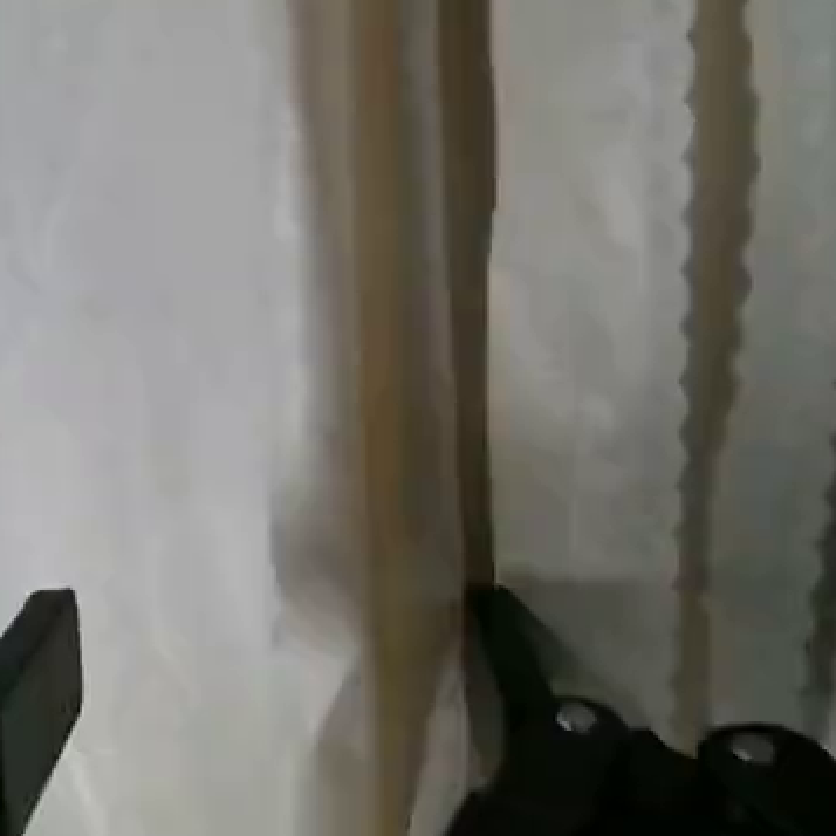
[request] How far off is the fabric at pixel (x=66, y=195) from the fingertips in each gripper direction?
[reply] It's 2 inches to the left, 3 inches up and 3 inches forward.
